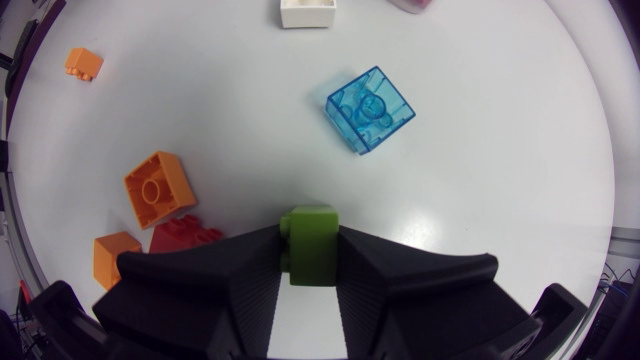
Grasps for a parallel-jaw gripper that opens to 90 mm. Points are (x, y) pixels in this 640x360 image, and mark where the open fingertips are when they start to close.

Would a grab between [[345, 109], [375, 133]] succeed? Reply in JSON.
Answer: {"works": false, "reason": "too_narrow"}

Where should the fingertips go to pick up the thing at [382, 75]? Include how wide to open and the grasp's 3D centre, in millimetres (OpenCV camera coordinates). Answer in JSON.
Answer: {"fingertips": [[323, 145], [400, 91]], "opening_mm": 55, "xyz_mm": [29, -28, 117]}

